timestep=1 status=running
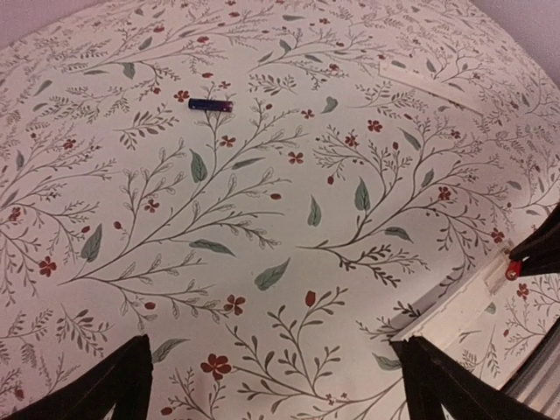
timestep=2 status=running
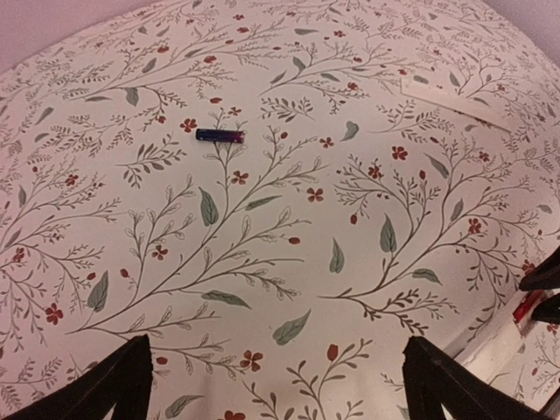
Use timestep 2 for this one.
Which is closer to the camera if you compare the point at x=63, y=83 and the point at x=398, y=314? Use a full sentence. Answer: Between the point at x=398, y=314 and the point at x=63, y=83, the nearer to the camera turns out to be the point at x=398, y=314.
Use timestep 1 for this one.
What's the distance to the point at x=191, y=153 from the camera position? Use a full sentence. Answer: The range from the camera to the point at x=191, y=153 is 9.9in.
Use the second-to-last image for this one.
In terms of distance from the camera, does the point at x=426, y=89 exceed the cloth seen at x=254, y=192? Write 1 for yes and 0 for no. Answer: 1
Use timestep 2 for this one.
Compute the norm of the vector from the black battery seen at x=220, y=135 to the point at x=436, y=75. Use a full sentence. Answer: A string stretched from the black battery seen at x=220, y=135 to the point at x=436, y=75 would measure 10.8in.
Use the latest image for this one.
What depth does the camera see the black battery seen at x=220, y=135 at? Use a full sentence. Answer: Relative to the camera, the black battery seen at x=220, y=135 sits at a depth of 9.8in.
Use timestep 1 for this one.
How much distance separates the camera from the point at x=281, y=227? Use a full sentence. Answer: Along the camera's viewing axis, the point at x=281, y=227 is 9.0in out.
